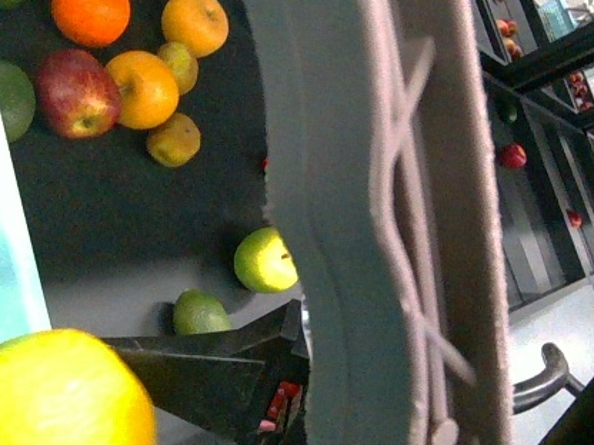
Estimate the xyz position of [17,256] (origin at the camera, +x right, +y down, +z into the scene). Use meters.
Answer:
(-0.099, 0.012, 0.206)

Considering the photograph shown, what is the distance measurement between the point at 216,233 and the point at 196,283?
2.94 inches

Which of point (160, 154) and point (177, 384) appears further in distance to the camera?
point (160, 154)

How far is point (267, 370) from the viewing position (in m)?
0.172

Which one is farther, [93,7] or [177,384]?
[93,7]

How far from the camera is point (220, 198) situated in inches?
27.61

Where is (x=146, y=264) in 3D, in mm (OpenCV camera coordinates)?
(-154, 43, 589)

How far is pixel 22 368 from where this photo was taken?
0.152m

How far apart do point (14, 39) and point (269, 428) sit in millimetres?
531

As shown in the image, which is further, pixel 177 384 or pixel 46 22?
pixel 46 22

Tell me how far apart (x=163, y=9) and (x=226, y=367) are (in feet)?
2.193

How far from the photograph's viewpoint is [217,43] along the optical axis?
2.350 ft

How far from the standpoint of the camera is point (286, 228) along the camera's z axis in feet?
0.201

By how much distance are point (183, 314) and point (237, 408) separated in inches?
16.01

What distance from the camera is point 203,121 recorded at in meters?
0.727

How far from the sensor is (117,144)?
2.014ft

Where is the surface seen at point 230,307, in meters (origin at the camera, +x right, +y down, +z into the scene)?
(-0.075, 0.097, 0.651)

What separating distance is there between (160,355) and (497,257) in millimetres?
141

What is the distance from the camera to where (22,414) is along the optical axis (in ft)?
0.463

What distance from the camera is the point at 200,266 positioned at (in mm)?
641

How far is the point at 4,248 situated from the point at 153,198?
425 mm
